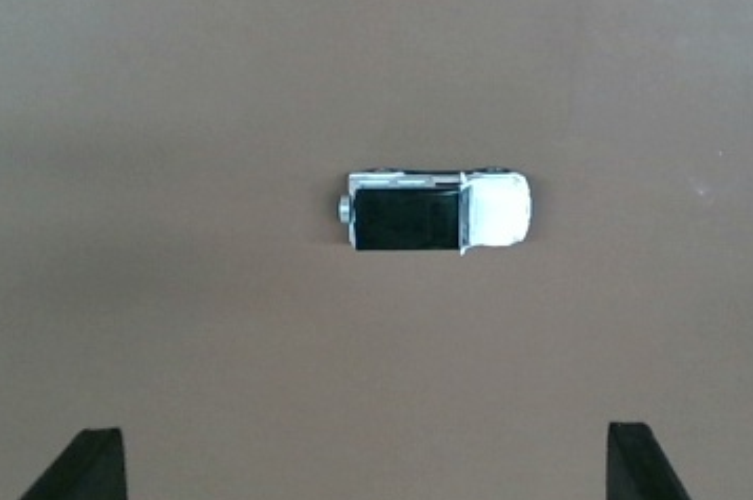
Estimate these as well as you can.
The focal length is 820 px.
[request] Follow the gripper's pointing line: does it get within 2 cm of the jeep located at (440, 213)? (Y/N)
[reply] N
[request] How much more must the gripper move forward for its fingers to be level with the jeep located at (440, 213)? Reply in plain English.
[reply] The approach-axis offset between the TCP and the jeep located at (440, 213) is 37.8 cm.
